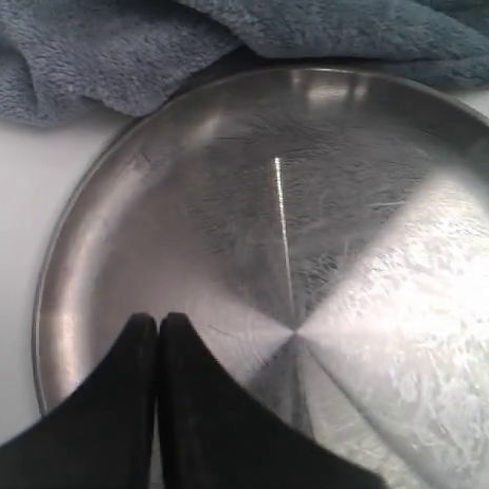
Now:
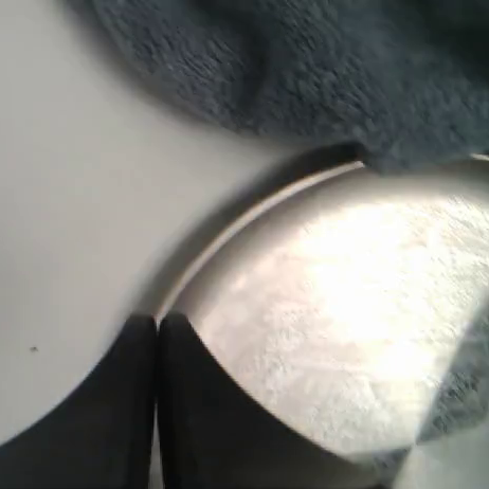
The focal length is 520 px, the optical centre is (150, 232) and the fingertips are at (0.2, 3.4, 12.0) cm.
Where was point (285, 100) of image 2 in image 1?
[37, 88]
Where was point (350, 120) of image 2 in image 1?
[64, 82]
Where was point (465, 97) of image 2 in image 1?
[146, 36]
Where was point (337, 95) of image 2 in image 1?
[51, 70]
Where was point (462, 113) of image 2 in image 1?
[143, 48]
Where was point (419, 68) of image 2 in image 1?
[108, 32]
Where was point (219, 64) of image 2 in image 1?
[10, 83]
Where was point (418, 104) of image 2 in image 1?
[105, 54]
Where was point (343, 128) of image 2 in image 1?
[65, 89]
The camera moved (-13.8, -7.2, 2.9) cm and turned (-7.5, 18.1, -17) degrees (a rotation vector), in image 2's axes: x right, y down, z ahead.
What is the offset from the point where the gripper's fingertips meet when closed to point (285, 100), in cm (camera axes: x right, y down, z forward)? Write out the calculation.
Same point in image 1: (37, 88)
Lens distortion: small
With the camera's turn undone = (37, 88) rotated by (7.5, -18.1, 17) degrees = (-94, -70)
Parallax in x = -94 - 285 = -379 px
Pixels from centre = -94 - 150 = -244 px
Depth = (focal length × move right - pixels from centre × move ahead) / parallax = (520 × (-13.8) - (-244) × 2.9) / (-379) = (-7176 - (-707.6)) / (-379) = -6468.4 / (-379) = 17.1 cm
Right of the camera = (x - centre x) × depth / focal length = (285 - 150) × 17.1 / 520 = 4.4 cm
Down from the camera = (y - centre y) × depth / focal length = (100 - 232) × 17.1 / 520 = -4.3 cm
Offset = (right, down, depth) - fingertips = (4.4, -4.3, 17.1) - (0.2, 3.4, 12.0) = (4.2, -7.7, 5.1) cm
Between the fingers? no
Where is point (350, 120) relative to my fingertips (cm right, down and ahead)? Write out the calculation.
Same point in image 1: (64, 82)
Lens distortion: small
With the camera's turn undone = (64, 82) rotated by (7.5, -18.1, 17) degrees = (-59, -62)
Parallax in x = -59 - 350 = -409 px
Pixels from centre = -59 - 150 = -209 px
Depth = (focal length × move right - pixels from centre × move ahead) / parallax = (520 × (-13.8) - (-209) × 2.9) / (-409) = (-7176 - (-606.1)) / (-409) = -6569.9 / (-409) = 16.1 cm
Right of the camera = (x - centre x) × depth / focal length = (350 - 150) × 16.1 / 520 = 6.2 cm
Down from the camera = (y - centre y) × depth / focal length = (120 - 232) × 16.1 / 520 = -3.5 cm
Offset = (right, down, depth) - fingertips = (6.2, -3.5, 16.1) - (0.2, 3.4, 12.0) = (6.0, -6.9, 4.1) cm
Between the fingers? no
